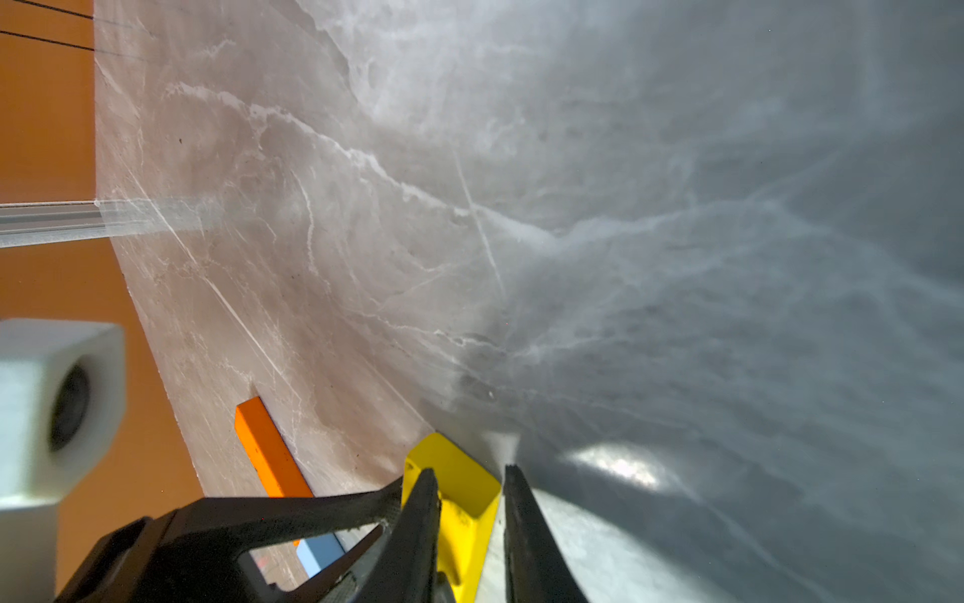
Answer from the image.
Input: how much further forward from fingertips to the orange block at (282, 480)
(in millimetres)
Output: Approximately 76mm
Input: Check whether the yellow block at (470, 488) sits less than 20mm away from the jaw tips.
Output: Yes
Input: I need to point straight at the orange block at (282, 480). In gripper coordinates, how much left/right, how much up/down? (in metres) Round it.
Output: 0.12m to the left / 0.10m down
